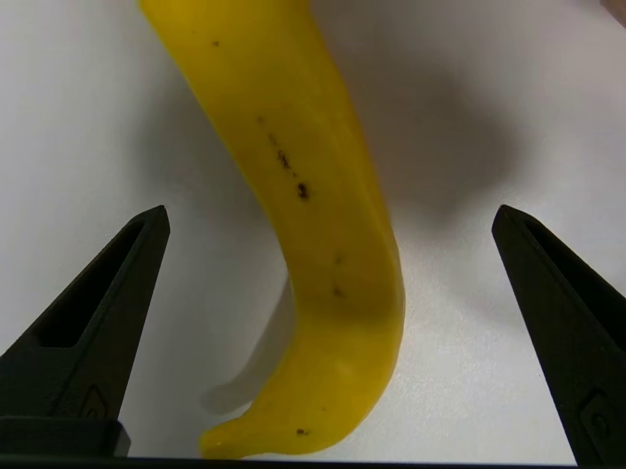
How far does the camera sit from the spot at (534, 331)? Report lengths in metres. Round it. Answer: 0.10
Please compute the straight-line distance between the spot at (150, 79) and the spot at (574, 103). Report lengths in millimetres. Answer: 134
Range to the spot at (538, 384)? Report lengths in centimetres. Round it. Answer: 18
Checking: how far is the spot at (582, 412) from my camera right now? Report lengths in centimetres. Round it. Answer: 8
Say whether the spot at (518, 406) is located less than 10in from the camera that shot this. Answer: Yes
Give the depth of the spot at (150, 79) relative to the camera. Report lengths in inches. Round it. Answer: 5
